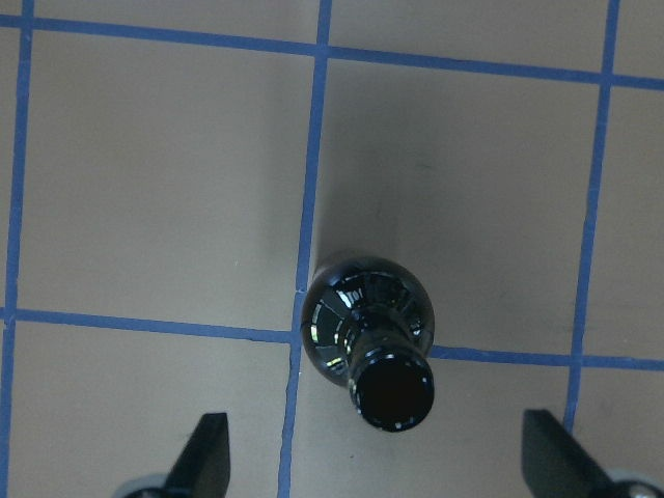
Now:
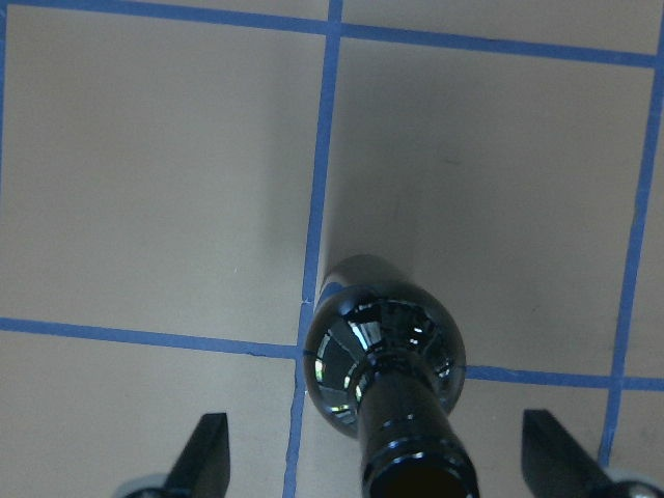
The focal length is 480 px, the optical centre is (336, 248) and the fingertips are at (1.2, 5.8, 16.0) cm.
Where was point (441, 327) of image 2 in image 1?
[415, 296]
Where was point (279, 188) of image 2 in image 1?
[275, 190]
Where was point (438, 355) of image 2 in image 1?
[412, 317]
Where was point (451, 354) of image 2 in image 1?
[423, 319]
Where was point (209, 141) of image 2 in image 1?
[211, 149]
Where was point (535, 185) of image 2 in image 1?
[500, 186]
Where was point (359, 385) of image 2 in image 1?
[347, 339]
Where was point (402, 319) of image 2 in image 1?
[382, 287]
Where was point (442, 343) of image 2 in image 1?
[416, 309]
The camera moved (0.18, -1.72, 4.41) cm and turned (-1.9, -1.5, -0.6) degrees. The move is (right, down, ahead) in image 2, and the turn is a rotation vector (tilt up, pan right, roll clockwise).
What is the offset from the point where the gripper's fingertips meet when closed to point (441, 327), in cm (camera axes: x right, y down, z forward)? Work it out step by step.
Match in image 1: (415, 296)
Lens distortion: small
Corrected for the turn = (415, 296) rotated by (1.9, 1.5, 0.6) degrees = (427, 281)
Disparity in y = 281 - 327 = -46 px
Pixels from centre = 281 - 248 = 33 px
Depth = (focal length * move down - pixels from centre * move ahead) / disparity = (480 * (-1.72) - 33 * 4.41) / (-46) = (-825.6 - 145.53) / (-46) = -971.13 / (-46) = 21.1 cm
Right of the camera = (x - centre x) * depth / focal length = (441 - 336) * 21.1 / 480 = 4.6 cm
Down from the camera = (y - centre y) * depth / focal length = (327 - 248) * 21.1 / 480 = 3.5 cm
From the fingertips = (right, down, depth) - fingertips = (4.6, 3.5, 21.1) - (1.2, 5.8, 16.0) = (3.4, -2.3, 5.1) cm
Between the fingers? no
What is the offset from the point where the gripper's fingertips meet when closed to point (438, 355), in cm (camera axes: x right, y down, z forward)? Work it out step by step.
Match in image 1: (412, 317)
Lens distortion: small
Corrected for the turn = (412, 317) rotated by (1.9, 1.5, 0.6) degrees = (424, 302)
Disparity in y = 302 - 355 = -53 px
Pixels from centre = 302 - 248 = 54 px
Depth = (focal length * move down - pixels from centre * move ahead) / disparity = (480 * (-1.72) - 54 * 4.41) / (-53) = (-825.6 - 238.14) / (-53) = -1063.74 / (-53) = 20.1 cm
Right of the camera = (x - centre x) * depth / focal length = (438 - 336) * 20.1 / 480 = 4.3 cm
Down from the camera = (y - centre y) * depth / focal length = (355 - 248) * 20.1 / 480 = 4.5 cm
From the fingertips = (right, down, depth) - fingertips = (4.3, 4.5, 20.1) - (1.2, 5.8, 16.0) = (3.1, -1.3, 4.1) cm
Between the fingers? no
